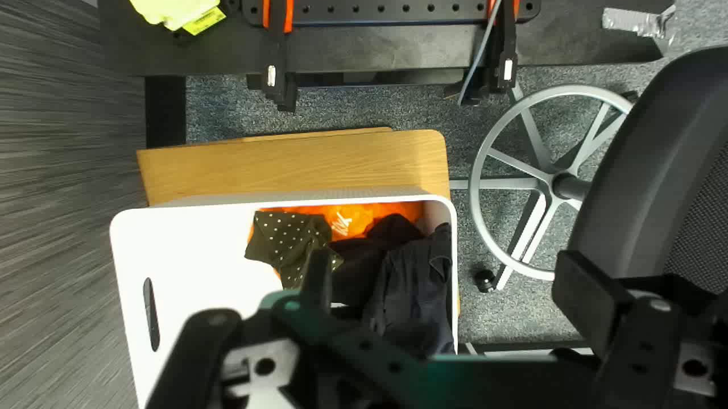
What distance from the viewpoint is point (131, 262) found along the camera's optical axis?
0.494 meters

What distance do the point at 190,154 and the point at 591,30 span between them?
0.531m

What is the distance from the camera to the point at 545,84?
125.8 centimetres

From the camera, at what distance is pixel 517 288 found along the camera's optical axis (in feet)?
4.544

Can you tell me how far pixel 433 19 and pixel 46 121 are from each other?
0.602m

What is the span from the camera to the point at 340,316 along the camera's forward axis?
62.6 cm

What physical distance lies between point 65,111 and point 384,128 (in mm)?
790

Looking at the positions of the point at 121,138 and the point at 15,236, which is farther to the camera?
the point at 121,138

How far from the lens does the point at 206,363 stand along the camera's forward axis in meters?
0.091

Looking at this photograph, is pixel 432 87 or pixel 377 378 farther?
pixel 432 87

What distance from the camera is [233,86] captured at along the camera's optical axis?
1.215 meters

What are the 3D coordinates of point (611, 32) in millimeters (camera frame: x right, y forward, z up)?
(263, 448, 187)

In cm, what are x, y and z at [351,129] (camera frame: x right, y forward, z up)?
(-4.1, 119.6, 22.2)

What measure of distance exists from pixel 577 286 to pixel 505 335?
1.399 m

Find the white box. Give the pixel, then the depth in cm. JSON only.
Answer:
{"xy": [272, 201], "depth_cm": 46.4}

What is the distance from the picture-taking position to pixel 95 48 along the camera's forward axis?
2.462 feet

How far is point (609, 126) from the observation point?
1133mm

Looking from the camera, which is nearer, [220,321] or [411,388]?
[411,388]
